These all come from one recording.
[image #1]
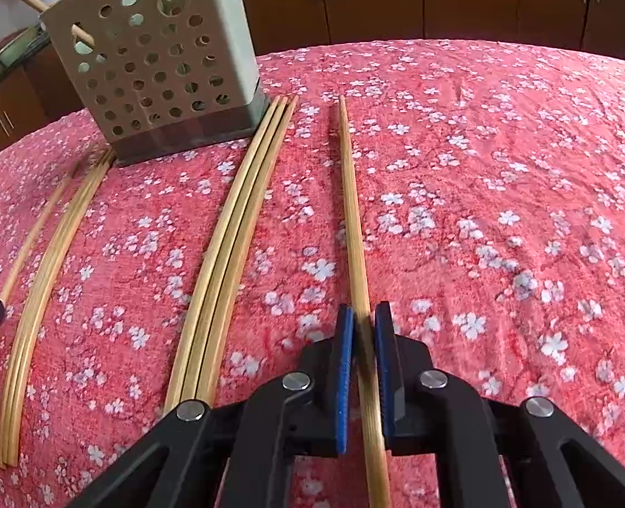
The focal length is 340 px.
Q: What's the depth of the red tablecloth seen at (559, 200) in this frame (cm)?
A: 14.6 centimeters.
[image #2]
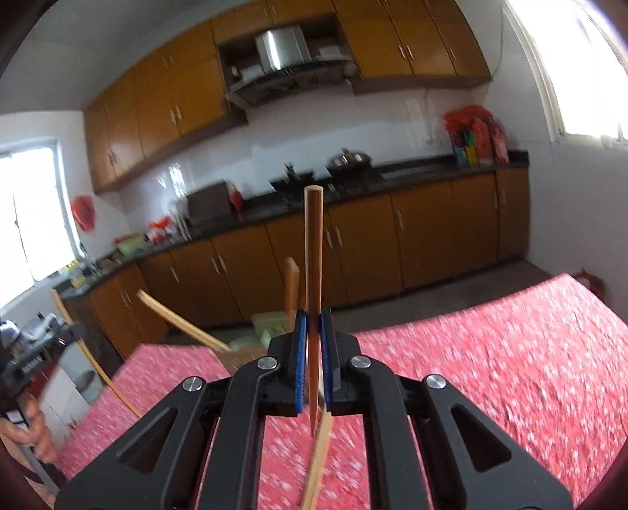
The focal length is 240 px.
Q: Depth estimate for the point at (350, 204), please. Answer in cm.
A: 137.5 centimeters.
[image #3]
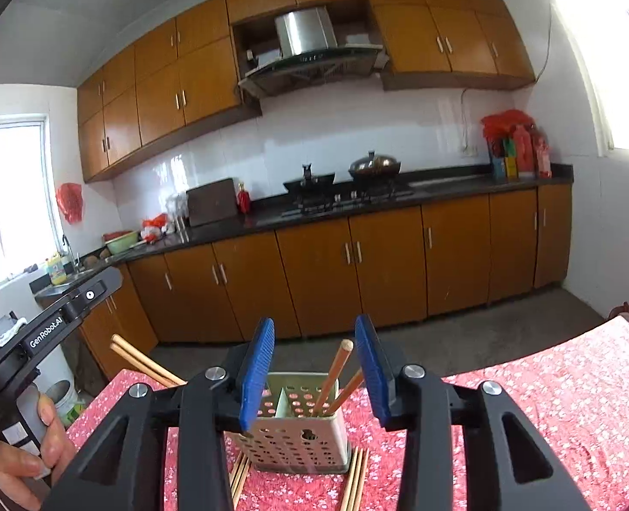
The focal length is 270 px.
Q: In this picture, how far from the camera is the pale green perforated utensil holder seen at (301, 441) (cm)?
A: 23.1 centimeters.
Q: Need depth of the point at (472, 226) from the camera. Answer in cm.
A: 125.8 centimeters.
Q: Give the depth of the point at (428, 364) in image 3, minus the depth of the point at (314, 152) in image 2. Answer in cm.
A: -63.5 centimeters.
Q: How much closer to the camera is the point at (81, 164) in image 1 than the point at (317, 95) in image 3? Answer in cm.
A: 137.7 centimeters.
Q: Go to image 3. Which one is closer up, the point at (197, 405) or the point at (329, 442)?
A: The point at (197, 405).
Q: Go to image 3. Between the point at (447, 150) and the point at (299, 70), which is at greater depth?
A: The point at (447, 150).
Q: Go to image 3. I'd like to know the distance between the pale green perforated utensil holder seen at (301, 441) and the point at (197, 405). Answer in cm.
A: 22.9 centimeters.
